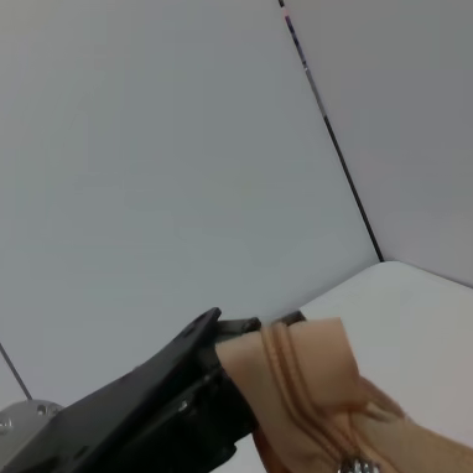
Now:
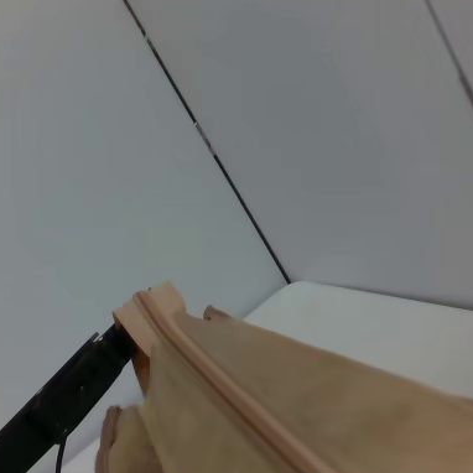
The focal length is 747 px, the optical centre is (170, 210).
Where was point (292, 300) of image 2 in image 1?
[386, 283]
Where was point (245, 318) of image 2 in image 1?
[327, 293]
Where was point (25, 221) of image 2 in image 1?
[104, 156]
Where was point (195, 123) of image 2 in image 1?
[307, 68]
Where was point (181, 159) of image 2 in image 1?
[285, 108]
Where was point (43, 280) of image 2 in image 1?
[115, 223]
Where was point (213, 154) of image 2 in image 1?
[322, 106]
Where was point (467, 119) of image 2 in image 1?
out of view
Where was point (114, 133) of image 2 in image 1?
[215, 69]
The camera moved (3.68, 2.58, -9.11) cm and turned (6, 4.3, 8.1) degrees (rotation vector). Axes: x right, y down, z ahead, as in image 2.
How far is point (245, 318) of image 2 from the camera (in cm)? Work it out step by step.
Match in image 1: (327, 293)
Lens distortion: small
With the camera's turn undone = (327, 293) rotated by (-6, -4.3, -8.1) degrees = (287, 352)
Parallax in x = 287 - 245 = 42 px
Pixels from centre = 287 - 170 = 117 px
Depth = (focal length * move right - pixels from centre * move ahead) / parallax = (747 * 3.68 - 117 * (-9.11)) / 42 = (2748.96 - (-1065.87)) / 42 = 3814.83 / 42 = 90.8 cm
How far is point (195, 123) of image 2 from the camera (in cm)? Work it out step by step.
Match in image 1: (307, 68)
Lens distortion: small
With the camera's turn undone = (307, 68) rotated by (-6, -4.3, -8.1) degrees = (233, 135)
Parallax in x = 233 - 195 = 38 px
Pixels from centre = 233 - 170 = 63 px
Depth = (focal length * move right - pixels from centre * move ahead) / parallax = (747 * 3.68 - 63 * (-9.11)) / 38 = (2748.96 - (-573.93)) / 38 = 3322.89 / 38 = 87.4 cm
